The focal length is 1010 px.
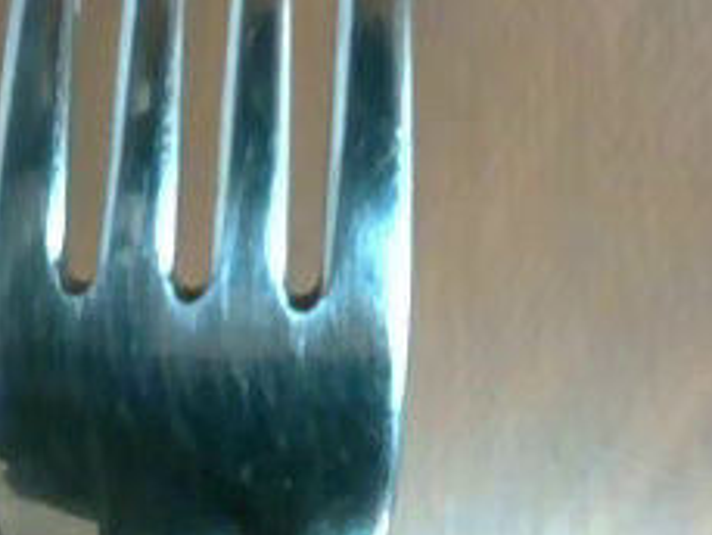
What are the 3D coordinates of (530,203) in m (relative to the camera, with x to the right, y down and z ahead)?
(0.024, -0.009, 0.154)

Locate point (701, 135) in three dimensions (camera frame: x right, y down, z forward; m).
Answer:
(0.046, -0.018, 0.149)

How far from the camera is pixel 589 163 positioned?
15.0 centimetres

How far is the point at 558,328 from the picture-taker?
0.17m

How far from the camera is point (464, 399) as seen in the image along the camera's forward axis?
0.567 feet

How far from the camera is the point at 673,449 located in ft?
0.58

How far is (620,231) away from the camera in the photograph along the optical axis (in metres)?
0.16

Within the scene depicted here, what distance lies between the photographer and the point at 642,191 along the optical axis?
15.3 cm

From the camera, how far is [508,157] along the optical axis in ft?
0.49

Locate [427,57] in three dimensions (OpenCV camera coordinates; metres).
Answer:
(0.009, -0.028, 0.142)

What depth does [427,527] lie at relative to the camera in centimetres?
18.8

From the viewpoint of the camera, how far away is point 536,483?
0.18 m
